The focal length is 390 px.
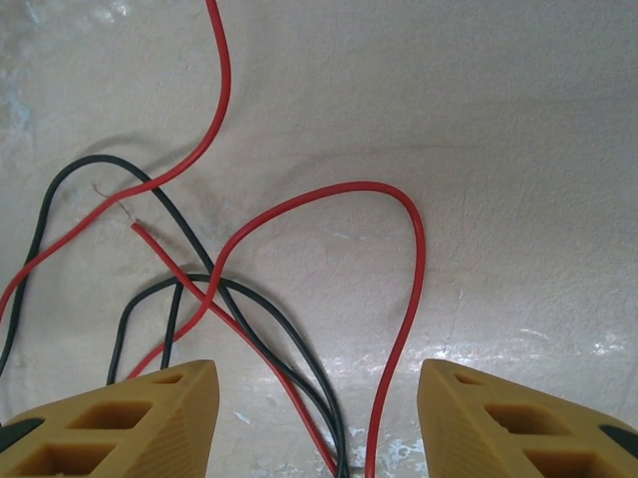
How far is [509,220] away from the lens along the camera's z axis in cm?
13.3

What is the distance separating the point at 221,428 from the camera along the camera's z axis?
7.17 inches

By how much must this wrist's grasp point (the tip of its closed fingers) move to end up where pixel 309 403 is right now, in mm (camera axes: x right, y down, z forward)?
(-4, 38, 74)

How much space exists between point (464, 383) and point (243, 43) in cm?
13.6

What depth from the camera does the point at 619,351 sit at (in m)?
0.130

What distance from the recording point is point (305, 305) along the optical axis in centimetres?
15.9

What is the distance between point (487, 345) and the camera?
5.59 inches

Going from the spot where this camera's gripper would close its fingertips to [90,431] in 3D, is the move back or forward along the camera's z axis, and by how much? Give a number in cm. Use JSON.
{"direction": "back", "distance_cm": 3.2}

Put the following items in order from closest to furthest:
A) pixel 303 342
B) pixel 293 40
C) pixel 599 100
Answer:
pixel 599 100 → pixel 293 40 → pixel 303 342

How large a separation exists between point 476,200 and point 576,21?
60mm

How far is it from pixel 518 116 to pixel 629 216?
0.047 meters

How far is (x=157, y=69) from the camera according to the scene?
0.159 meters

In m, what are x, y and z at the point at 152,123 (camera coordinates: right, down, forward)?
(-0.069, -0.047, 0.164)

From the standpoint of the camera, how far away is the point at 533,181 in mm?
128

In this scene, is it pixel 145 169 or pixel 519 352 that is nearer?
pixel 519 352

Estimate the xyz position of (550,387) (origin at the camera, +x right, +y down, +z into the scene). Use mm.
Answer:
(83, 54, 138)

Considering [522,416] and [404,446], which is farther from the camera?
[404,446]

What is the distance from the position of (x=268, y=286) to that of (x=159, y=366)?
0.072 metres

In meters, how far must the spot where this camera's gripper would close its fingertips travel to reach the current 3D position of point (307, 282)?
0.065

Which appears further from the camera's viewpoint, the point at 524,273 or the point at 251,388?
the point at 251,388

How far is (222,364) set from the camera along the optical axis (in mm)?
176

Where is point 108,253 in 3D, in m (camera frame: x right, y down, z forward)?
(-0.097, 0.008, 0.183)

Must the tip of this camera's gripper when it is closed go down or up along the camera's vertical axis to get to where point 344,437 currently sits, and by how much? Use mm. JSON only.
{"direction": "down", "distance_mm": 51}

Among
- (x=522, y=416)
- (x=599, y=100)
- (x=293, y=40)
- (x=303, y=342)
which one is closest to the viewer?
(x=522, y=416)

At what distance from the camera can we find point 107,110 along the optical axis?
0.169m

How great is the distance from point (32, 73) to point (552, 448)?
22.8 centimetres
